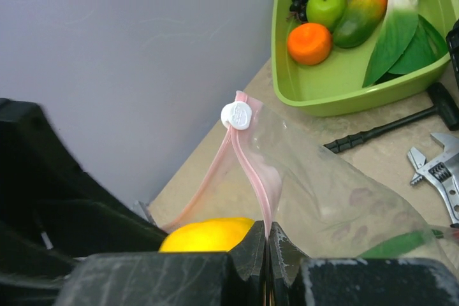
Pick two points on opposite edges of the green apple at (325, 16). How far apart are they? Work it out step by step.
Real size ≈ 6.5 cm
Endpoints: (306, 16), (341, 16)
Size in pixels = 341 - 306 = 35 px
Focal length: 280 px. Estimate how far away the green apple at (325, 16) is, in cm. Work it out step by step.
Depth = focal length × real size / size in pixels = 280 × 6.5 / 35 = 52.0 cm
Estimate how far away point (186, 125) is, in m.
0.608
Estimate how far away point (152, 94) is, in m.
0.531
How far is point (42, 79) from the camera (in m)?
0.415
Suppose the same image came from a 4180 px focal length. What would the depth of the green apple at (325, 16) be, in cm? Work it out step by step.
Depth = focal length × real size / size in pixels = 4180 × 6.5 / 35 = 776.3 cm
